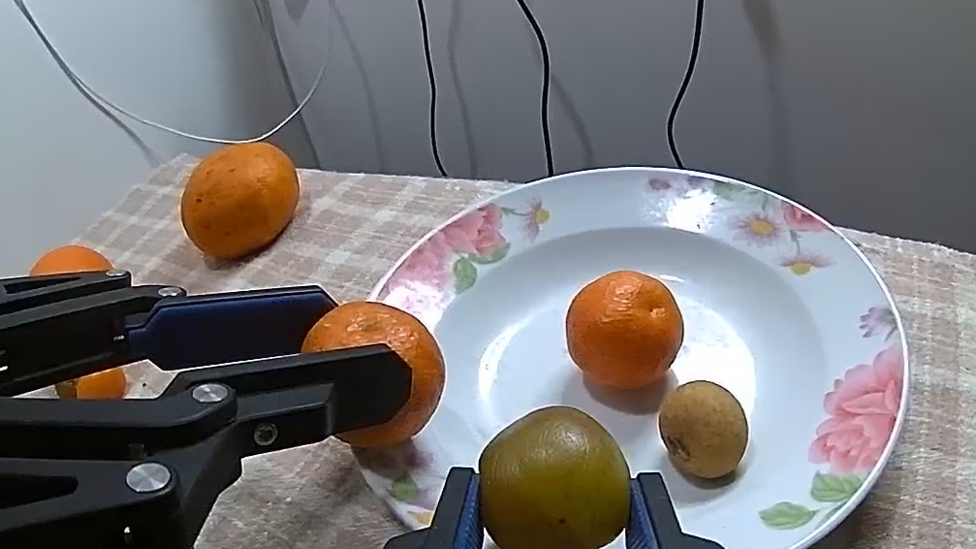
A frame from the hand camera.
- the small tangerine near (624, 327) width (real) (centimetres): 4
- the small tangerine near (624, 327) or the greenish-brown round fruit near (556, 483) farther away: small tangerine
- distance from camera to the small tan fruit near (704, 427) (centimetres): 15
